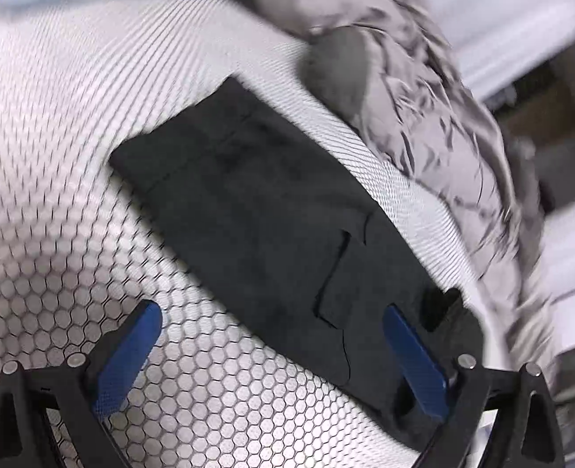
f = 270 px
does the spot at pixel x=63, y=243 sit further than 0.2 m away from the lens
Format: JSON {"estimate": false}
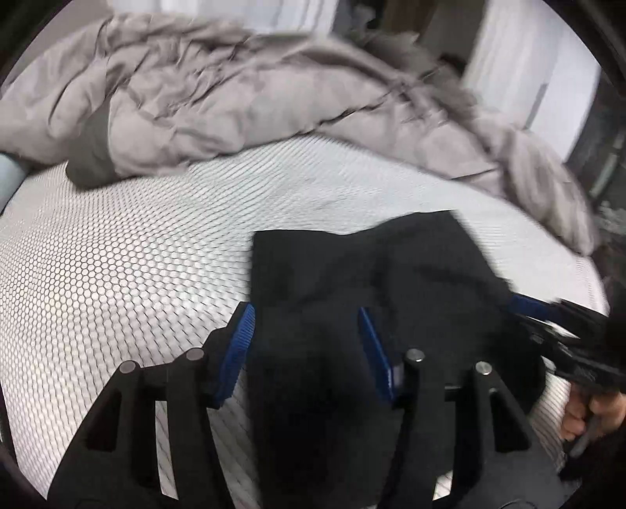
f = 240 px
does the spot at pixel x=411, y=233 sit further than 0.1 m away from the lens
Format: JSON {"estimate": true}
